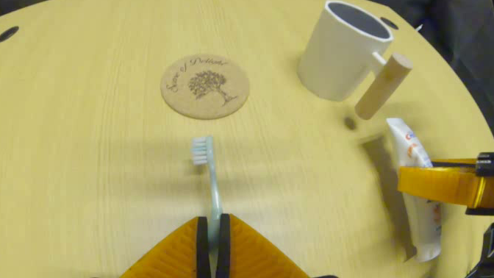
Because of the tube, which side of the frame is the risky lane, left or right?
right
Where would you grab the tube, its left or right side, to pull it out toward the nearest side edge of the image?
right
